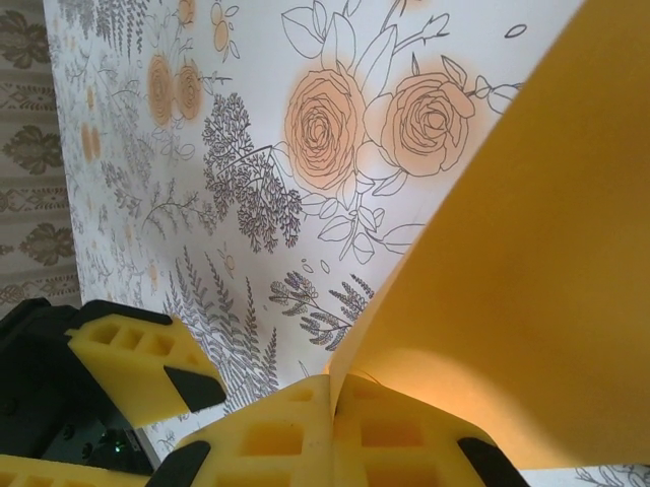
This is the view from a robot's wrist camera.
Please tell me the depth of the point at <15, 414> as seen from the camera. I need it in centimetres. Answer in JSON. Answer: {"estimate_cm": 15.3}
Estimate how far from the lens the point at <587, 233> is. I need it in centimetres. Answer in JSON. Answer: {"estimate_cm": 7.5}
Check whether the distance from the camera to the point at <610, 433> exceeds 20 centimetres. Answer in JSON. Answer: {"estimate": false}
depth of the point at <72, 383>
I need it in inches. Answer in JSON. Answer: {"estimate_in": 6.6}
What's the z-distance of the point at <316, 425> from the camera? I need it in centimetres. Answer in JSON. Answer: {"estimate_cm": 6.7}
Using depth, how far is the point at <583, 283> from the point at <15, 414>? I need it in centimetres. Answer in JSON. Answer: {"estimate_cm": 19.7}
